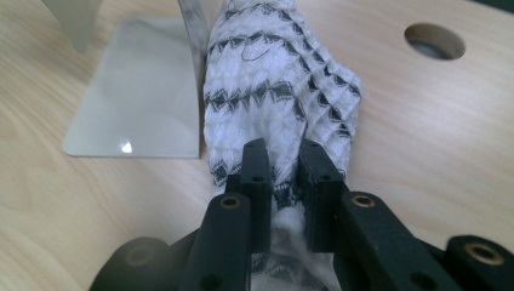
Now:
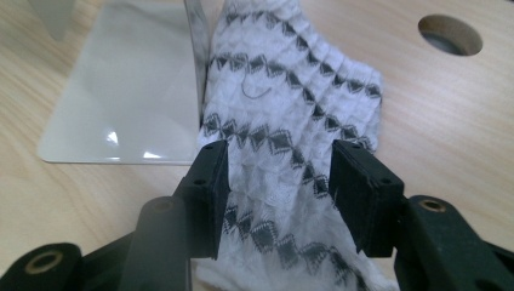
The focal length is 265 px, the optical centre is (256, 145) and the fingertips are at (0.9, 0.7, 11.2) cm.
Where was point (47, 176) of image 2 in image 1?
[71, 168]
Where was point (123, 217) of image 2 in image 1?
[134, 203]
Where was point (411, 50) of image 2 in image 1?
[397, 55]
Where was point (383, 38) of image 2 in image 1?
[370, 45]
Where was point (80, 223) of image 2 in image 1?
[97, 207]
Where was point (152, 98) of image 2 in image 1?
[158, 102]
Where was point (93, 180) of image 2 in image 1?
[109, 171]
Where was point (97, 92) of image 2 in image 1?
[112, 97]
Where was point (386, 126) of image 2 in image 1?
[368, 123]
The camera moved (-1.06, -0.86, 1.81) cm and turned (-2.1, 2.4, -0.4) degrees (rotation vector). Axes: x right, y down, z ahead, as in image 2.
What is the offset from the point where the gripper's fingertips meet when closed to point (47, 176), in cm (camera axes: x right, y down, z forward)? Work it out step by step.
In image 1: (71, 168)
Lens distortion: small
Corrected for the turn = (71, 168) rotated by (2.1, -2.4, 0.4) degrees = (54, 157)
Shift in y = 157 - 176 = -19 px
Pixels from centre = 157 - 145 = 12 px
Depth = (focal length * move down - pixels from centre * move ahead) / shift = (265 * (-0.86) - 12 * 1.81) / (-19) = (-227.9 - 21.72) / (-19) = -249.62 / (-19) = 13.1 cm
Right of the camera = (x - centre x) * depth / focal length = (47 - 256) * 13.1 / 265 = -10.3 cm
Down from the camera = (y - centre y) * depth / focal length = (176 - 145) * 13.1 / 265 = 1.5 cm
From the fingertips = (right, down, depth) - fingertips = (-10.3, 1.5, 13.1) - (0.9, 0.7, 11.2) = (-11.2, 0.8, 1.9) cm
If I closed now, would that point be between the fingertips? no
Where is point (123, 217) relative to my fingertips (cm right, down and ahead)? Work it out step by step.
In image 1: (134, 203)
Lens distortion: small
Corrected for the turn = (134, 203) rotated by (2.1, -2.4, 0.4) degrees = (121, 193)
Shift in y = 193 - 217 = -24 px
Pixels from centre = 193 - 145 = 48 px
Depth = (focal length * move down - pixels from centre * move ahead) / shift = (265 * (-0.86) - 48 * 1.81) / (-24) = (-227.9 - 86.88) / (-24) = -314.78 / (-24) = 13.1 cm
Right of the camera = (x - centre x) * depth / focal length = (123 - 256) * 13.1 / 265 = -6.6 cm
Down from the camera = (y - centre y) * depth / focal length = (217 - 145) * 13.1 / 265 = 3.6 cm
From the fingertips = (right, down, depth) - fingertips = (-6.6, 3.6, 13.1) - (0.9, 0.7, 11.2) = (-7.5, 2.9, 1.9) cm
If I closed now, would that point be between the fingertips? no
